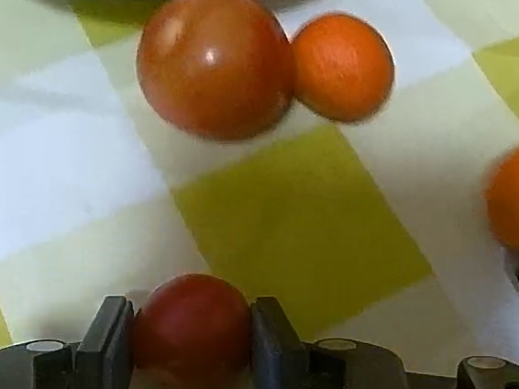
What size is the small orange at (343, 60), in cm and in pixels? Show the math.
Real size: about 3.1 cm
Edge pixels: (340, 14), (347, 121)
Apparent size = sqrt((347 - 340)^2 + (121 - 14)^2) = 107 px
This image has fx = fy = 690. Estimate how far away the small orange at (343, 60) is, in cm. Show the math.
Distance = focal length * real size / apparent size = 690 * 3.1 / 107 = 20.0 cm
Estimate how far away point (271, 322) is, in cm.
13.2
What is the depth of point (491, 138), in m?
0.206
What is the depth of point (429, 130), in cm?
20.8
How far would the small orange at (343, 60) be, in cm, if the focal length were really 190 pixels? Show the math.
Distance = focal length * real size / apparent size = 190 * 3.1 / 107 = 5.5 cm
